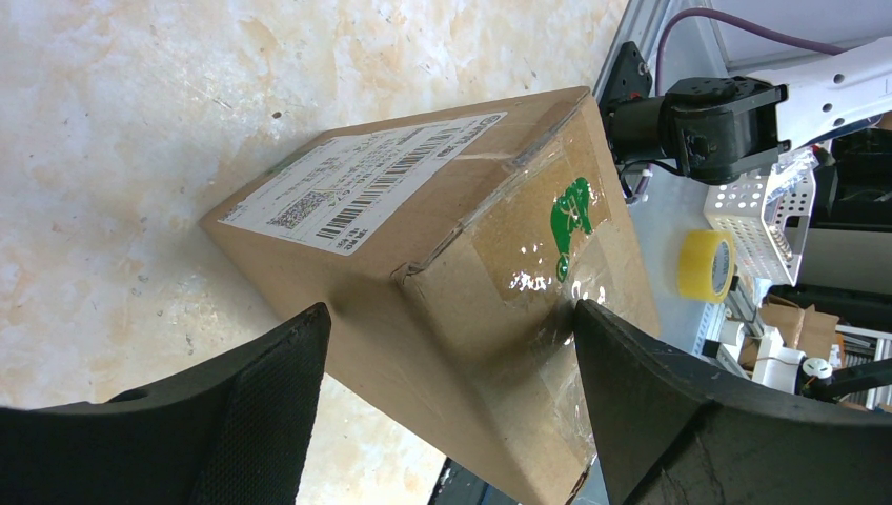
The white label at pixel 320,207 is, relative to the gripper in this image, on the left.
The box at pixel 441,221 is offset from the white label at pixel 320,207, in the camera's directions, by 4.5 centimetres to the right, 0.8 centimetres down and 4.9 centimetres back.
